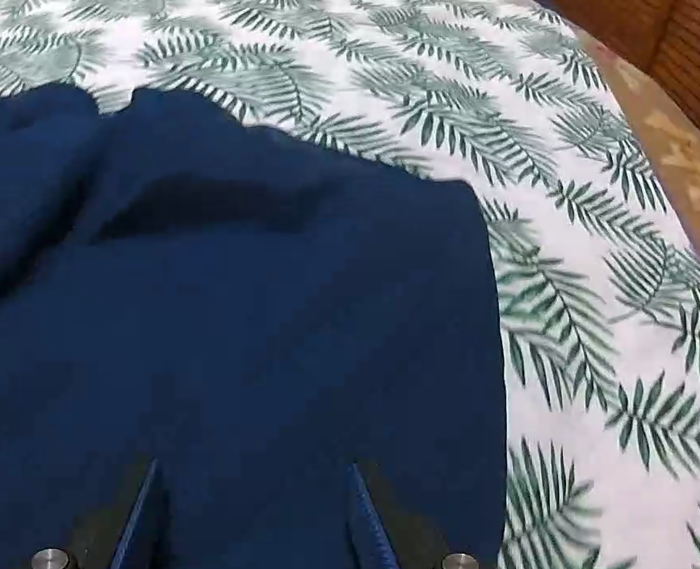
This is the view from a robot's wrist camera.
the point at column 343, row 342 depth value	186 millimeters
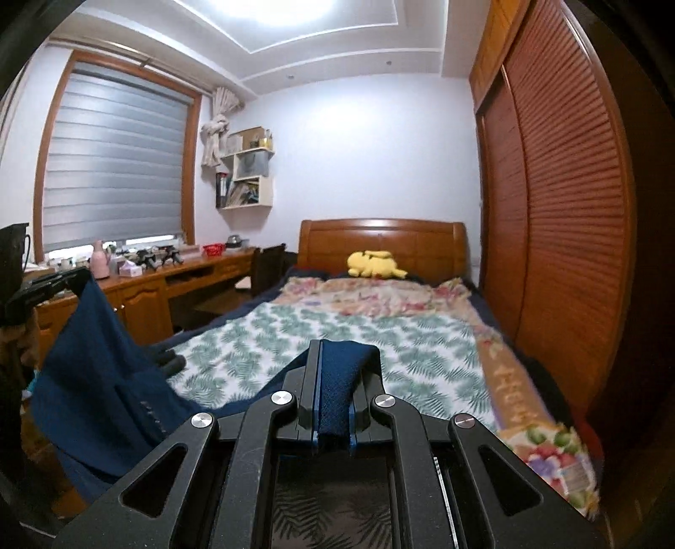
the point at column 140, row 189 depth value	1567 millimeters
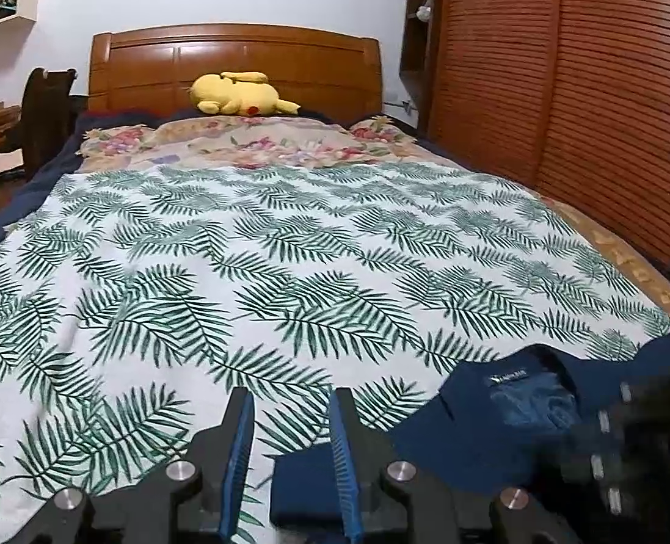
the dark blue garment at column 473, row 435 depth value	260 millimeters
